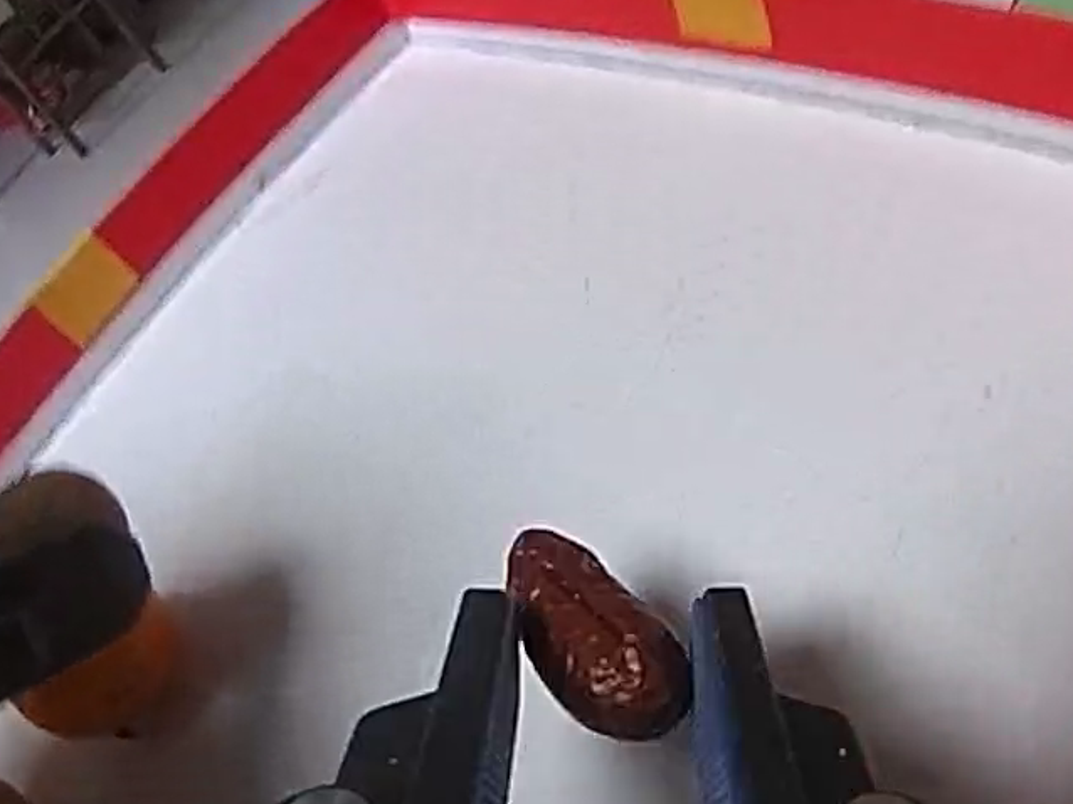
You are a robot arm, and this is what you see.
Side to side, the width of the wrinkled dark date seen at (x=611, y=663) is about 1.6 cm.
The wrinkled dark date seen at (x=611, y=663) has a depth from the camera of 12.1 cm.
